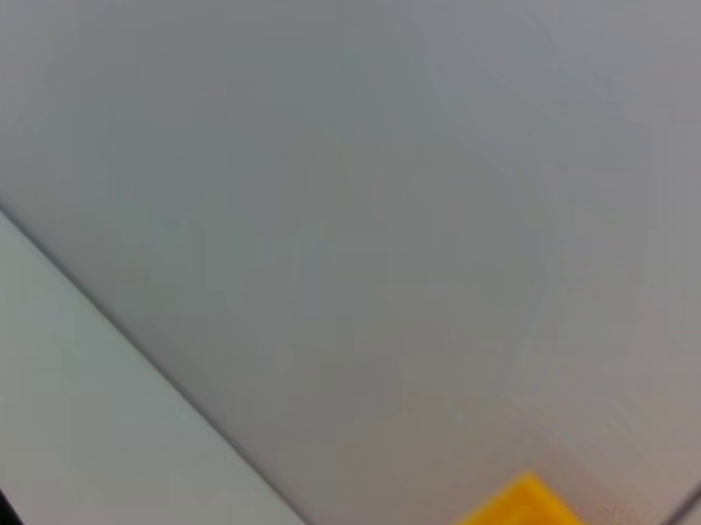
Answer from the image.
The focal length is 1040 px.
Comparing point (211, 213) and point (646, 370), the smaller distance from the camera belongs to point (646, 370).
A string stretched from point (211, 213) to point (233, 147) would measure 1.3 inches.
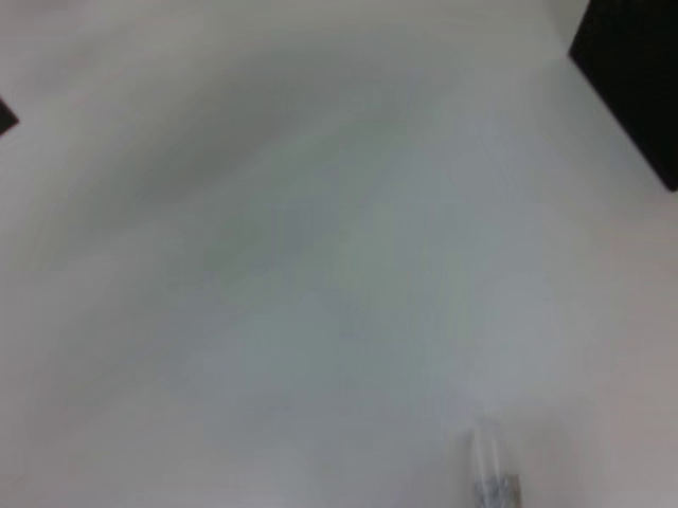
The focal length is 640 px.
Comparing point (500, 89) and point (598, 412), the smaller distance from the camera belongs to point (598, 412).
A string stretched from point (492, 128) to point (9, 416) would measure 8.0 inches.
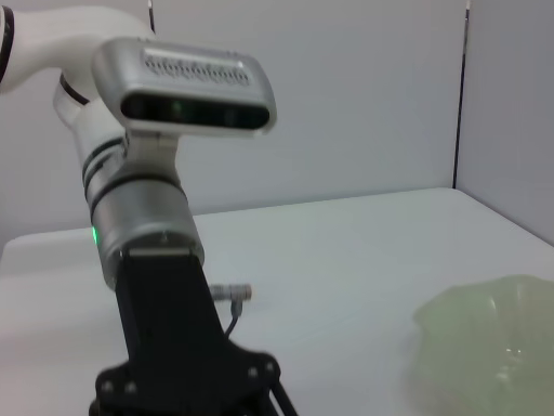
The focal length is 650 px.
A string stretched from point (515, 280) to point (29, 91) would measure 22.5 inches.
